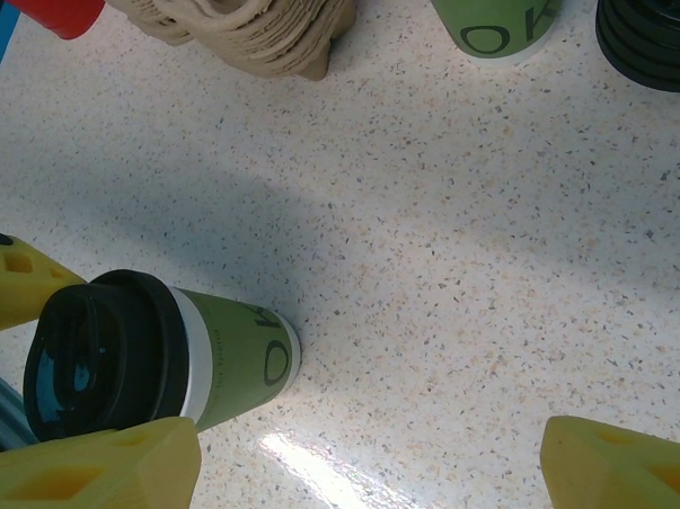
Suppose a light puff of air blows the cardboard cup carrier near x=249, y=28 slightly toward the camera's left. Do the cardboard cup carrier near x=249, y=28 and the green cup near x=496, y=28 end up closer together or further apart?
Further apart
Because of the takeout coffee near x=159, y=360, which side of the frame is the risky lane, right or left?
Left
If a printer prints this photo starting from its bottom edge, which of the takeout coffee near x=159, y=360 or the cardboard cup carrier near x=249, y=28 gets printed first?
The takeout coffee
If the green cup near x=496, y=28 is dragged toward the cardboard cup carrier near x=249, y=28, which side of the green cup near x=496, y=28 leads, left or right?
Left
